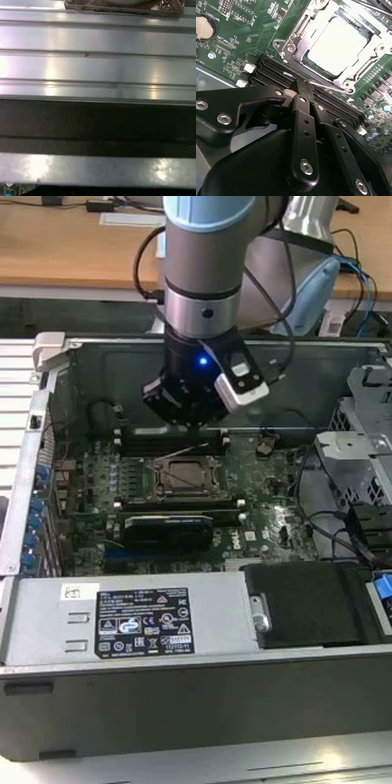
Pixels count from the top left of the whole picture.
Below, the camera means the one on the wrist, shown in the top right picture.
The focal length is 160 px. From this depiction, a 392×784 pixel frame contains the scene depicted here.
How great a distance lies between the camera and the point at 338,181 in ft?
0.228

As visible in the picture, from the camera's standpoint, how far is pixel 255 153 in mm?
66

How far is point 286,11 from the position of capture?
13.9 cm

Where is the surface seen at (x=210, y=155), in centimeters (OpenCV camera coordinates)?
(-3.3, 2.3, 6.3)

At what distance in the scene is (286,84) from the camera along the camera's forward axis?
0.582 ft

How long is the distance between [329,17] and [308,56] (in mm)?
37

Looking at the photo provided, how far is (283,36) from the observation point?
0.151 m

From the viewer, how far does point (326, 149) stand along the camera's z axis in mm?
89

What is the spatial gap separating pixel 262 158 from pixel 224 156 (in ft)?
0.052

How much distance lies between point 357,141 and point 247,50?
128 millimetres

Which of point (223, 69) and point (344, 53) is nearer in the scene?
point (344, 53)

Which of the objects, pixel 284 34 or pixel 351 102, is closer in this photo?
pixel 284 34

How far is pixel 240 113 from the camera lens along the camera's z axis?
83mm

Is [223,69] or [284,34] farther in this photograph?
[223,69]

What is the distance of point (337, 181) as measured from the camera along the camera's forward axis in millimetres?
70

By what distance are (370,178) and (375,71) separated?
114mm

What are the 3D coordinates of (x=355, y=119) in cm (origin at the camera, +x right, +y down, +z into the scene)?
(7.5, 2.6, 19.9)
